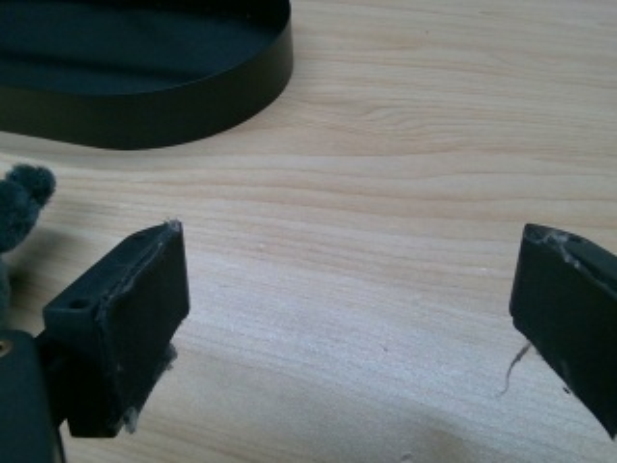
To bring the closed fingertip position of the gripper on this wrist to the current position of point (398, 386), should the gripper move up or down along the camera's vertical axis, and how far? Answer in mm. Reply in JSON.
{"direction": "down", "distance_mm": 40}

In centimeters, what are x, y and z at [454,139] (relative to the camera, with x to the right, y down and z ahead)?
(7.0, -4.4, 20.0)

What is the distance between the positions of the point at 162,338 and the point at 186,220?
9.4 centimetres

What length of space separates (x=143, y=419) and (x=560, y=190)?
0.180 meters

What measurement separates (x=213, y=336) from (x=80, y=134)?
0.413 feet

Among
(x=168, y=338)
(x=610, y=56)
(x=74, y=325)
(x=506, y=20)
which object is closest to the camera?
(x=74, y=325)

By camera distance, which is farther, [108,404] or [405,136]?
[405,136]

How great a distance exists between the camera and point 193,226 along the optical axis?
169mm

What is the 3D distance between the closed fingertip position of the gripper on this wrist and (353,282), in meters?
0.040

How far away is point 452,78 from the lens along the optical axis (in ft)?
0.768

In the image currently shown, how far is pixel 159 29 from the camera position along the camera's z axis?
0.914ft

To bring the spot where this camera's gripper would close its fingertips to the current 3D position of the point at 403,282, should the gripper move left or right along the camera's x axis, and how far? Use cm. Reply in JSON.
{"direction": "right", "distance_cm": 2.3}

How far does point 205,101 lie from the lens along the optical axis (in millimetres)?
191

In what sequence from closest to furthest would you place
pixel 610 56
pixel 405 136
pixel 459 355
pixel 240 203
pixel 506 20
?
pixel 459 355
pixel 240 203
pixel 405 136
pixel 610 56
pixel 506 20

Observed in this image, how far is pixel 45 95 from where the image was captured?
0.184m

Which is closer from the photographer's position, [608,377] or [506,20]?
[608,377]

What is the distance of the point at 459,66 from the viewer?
0.794 feet

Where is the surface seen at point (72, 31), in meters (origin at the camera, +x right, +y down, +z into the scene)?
(-0.157, -0.133, 0.280)

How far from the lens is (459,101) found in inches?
8.64

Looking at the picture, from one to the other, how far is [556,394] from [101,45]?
0.990 ft

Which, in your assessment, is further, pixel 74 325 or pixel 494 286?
pixel 494 286

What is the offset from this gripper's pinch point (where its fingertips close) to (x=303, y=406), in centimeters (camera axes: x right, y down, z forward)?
(-1.2, 4.5, 1.1)

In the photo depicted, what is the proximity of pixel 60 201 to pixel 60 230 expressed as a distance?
1.8cm

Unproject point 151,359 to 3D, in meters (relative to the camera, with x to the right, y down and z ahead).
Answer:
(-0.029, 0.024, 0.078)

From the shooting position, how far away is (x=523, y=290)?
0.291 ft

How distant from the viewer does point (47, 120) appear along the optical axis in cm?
19.7

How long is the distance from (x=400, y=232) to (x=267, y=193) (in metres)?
0.058
